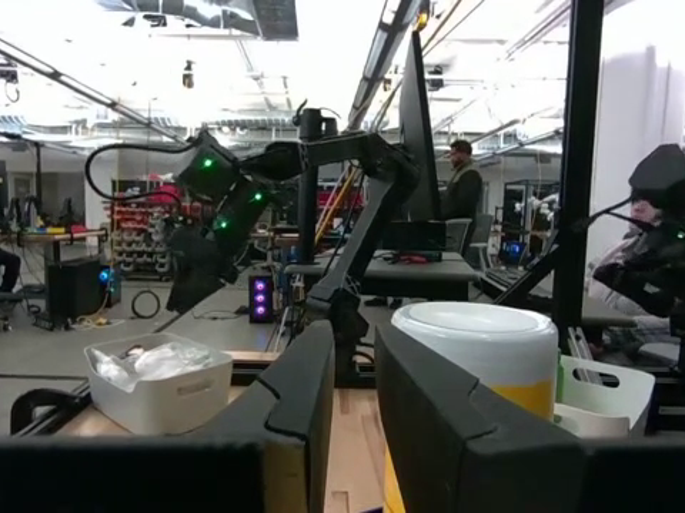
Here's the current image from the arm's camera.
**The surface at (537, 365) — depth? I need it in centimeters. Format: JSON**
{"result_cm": 21.4}

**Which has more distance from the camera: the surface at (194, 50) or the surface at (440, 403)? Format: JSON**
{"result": "surface at (194, 50)"}

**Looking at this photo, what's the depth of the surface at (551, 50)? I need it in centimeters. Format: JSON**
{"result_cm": 401.4}

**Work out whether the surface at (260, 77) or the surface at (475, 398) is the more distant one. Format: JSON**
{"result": "surface at (260, 77)"}

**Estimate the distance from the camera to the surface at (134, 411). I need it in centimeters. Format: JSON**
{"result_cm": 43.5}

